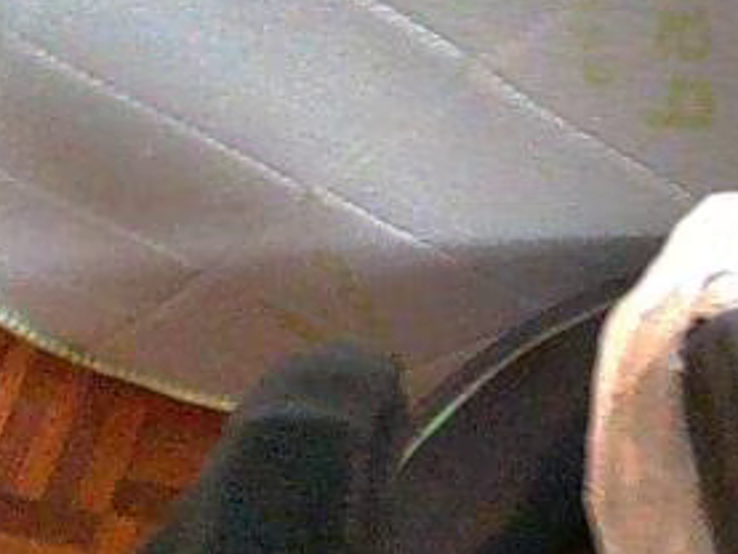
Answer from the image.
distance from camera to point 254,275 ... 516 mm
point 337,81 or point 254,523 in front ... point 254,523
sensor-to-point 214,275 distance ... 535 mm
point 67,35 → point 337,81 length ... 89 mm
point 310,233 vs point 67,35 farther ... point 310,233
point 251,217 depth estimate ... 450 mm
